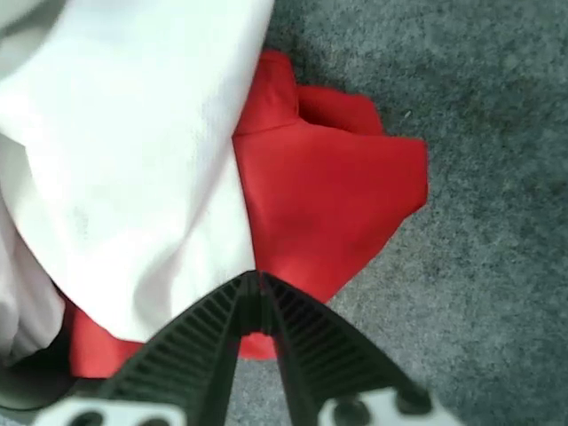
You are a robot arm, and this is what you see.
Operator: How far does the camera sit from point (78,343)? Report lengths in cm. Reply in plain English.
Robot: The range from the camera to point (78,343) is 16.3 centimetres.
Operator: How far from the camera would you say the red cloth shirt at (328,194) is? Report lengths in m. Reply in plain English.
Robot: The camera sees the red cloth shirt at (328,194) at a depth of 0.134 metres.
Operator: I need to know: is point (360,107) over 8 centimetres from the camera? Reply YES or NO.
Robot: YES.
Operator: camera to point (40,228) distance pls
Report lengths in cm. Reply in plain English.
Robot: The depth of point (40,228) is 12.6 centimetres.
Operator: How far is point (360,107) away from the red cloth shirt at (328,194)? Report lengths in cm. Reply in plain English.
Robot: The red cloth shirt at (328,194) lies at a distance from point (360,107) of about 4.5 centimetres.
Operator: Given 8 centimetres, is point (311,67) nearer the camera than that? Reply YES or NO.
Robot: NO.
